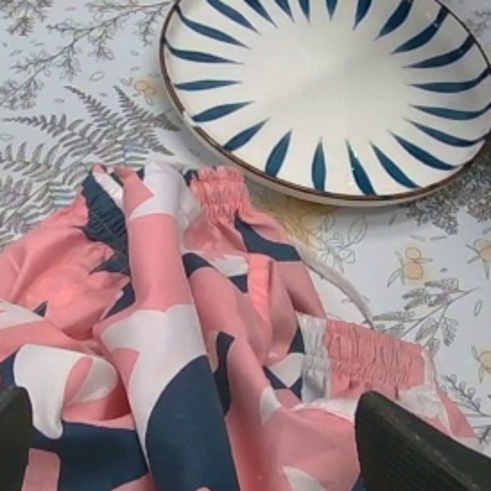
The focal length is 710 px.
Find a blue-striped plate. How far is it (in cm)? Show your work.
Location: (318, 68)
Opposite edges: (164, 24), (487, 132)
Size in the image = √((487 − 164)² + (132 − 24)²) = 341 px
Physical size ≈ 19.9 cm
Depth = focal length × physical size ÷ size in the image = 710 × 19.9 ÷ 341 = 41.4 cm
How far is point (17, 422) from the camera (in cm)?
14.1
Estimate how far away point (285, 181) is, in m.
0.365
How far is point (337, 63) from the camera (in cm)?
43.2
